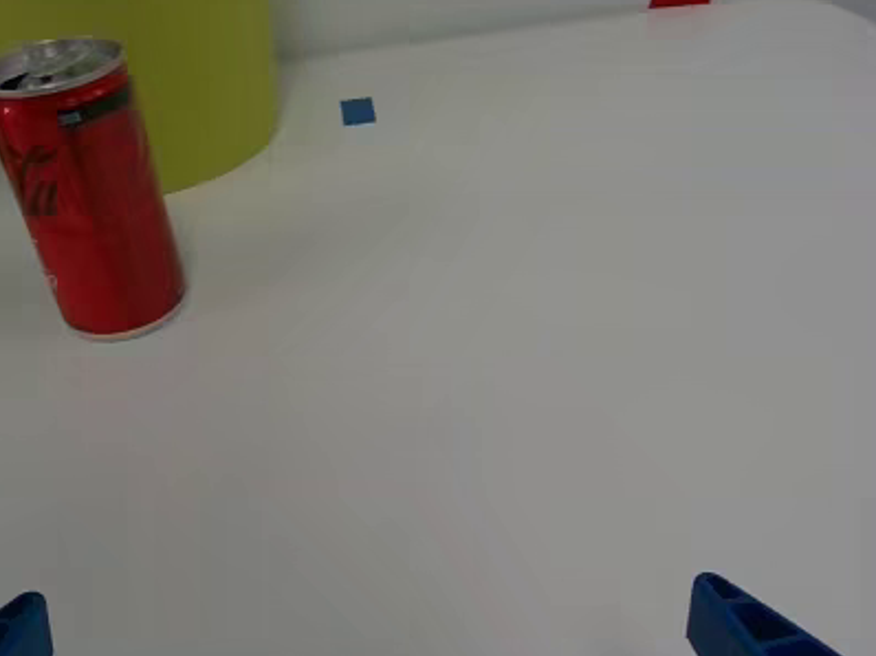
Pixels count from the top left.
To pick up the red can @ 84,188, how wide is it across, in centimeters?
5.1
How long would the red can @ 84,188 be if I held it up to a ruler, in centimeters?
11.3
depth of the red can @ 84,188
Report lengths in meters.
0.302
